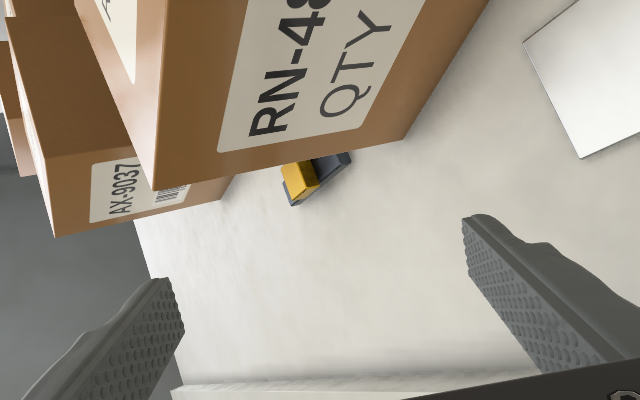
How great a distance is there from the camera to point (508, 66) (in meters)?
0.386

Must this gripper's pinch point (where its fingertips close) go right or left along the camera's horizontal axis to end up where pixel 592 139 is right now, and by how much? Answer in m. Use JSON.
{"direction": "right", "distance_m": 0.190}

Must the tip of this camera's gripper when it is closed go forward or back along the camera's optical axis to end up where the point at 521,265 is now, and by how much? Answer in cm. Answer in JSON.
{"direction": "back", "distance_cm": 5.4}

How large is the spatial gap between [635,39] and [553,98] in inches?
2.53

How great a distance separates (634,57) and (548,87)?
0.060 metres

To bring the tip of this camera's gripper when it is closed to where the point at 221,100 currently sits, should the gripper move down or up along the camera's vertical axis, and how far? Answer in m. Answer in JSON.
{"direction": "up", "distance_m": 0.096}

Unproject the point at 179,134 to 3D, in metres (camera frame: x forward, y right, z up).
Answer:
(0.336, -0.097, 0.045)

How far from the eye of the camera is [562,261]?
0.126 meters

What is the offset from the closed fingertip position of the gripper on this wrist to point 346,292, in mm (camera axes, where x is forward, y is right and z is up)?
(486, 37, -98)

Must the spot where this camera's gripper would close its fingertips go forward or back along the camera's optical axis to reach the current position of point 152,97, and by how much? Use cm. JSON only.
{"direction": "forward", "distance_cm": 13.1}

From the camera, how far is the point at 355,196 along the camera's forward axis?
1.973ft

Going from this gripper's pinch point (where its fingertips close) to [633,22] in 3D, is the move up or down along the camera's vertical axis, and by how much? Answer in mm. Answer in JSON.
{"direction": "up", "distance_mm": 139}

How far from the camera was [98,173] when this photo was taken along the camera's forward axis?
691mm

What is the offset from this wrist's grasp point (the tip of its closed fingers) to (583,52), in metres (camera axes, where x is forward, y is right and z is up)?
(0.148, 0.180, 0.129)

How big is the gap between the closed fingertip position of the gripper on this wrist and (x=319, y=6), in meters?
0.194

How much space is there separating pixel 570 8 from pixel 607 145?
97mm

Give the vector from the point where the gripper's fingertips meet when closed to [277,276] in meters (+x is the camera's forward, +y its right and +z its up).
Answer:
(0.669, -0.074, -0.105)

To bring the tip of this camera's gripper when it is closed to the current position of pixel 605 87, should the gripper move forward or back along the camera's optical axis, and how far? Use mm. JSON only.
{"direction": "forward", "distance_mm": 141}

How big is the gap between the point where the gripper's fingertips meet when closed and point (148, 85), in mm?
202

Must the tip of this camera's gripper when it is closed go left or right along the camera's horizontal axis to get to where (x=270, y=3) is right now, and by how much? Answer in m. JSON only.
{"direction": "left", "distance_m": 0.029}
